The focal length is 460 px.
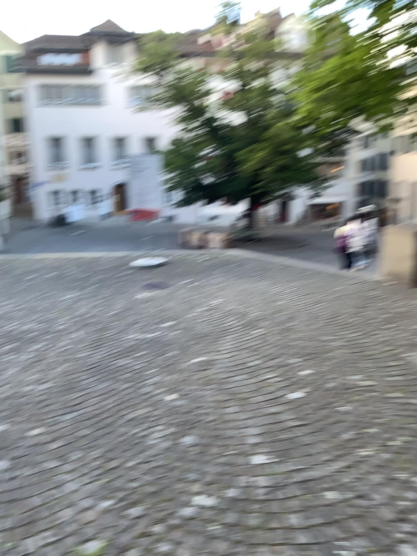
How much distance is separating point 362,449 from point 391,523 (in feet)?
1.88

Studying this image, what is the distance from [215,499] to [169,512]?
0.21 meters

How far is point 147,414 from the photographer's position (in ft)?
9.57

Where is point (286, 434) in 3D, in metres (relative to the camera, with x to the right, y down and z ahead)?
(0.45, 0.92, 2.60)

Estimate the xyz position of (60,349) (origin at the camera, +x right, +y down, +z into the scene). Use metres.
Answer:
(-1.39, 0.74, 4.36)

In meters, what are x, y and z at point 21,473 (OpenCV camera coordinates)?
(-0.92, 1.00, 2.29)

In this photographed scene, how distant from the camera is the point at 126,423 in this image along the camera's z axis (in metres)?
2.81

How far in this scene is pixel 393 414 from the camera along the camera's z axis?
282 centimetres

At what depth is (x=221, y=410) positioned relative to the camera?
2947mm

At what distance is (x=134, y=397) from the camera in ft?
10.5

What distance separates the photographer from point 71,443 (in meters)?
2.58

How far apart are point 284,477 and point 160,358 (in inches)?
78.9

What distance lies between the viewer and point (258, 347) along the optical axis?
4.24 meters

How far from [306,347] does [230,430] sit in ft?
5.64

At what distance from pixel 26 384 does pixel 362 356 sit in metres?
2.74

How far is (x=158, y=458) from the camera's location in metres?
2.38

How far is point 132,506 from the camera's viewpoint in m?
1.99
